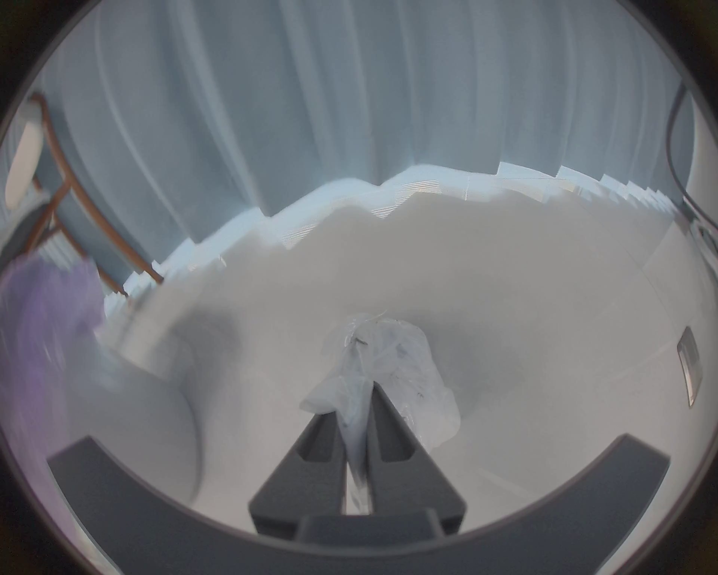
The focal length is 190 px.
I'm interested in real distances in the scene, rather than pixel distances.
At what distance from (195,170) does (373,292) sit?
423 mm

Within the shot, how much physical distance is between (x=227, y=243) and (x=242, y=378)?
295 millimetres

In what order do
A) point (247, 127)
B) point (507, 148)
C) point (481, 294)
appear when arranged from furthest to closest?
point (507, 148) → point (247, 127) → point (481, 294)

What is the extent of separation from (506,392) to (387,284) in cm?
15.7

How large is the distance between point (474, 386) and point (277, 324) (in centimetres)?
21.1

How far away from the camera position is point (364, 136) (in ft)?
0.910

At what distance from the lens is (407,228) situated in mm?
264

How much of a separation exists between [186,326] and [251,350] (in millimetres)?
178

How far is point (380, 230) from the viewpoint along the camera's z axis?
0.275 m

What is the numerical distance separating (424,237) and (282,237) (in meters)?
0.238

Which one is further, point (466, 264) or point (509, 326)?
point (466, 264)

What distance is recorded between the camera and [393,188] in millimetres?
326

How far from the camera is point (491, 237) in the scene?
0.712ft

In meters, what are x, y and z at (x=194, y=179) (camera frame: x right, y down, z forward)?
(-0.330, -0.219, 0.285)

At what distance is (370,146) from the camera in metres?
0.284

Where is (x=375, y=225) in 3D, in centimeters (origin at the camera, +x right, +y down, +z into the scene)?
(2.7, -9.5, 28.5)

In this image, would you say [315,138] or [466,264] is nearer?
[466,264]

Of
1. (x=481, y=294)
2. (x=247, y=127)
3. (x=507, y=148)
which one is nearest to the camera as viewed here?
(x=481, y=294)

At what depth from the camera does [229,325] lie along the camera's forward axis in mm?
238

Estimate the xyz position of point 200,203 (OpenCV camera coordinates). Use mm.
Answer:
(-332, -178, 317)

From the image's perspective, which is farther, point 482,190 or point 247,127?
point 482,190

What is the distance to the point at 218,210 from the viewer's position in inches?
13.91

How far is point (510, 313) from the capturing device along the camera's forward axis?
0.157 meters
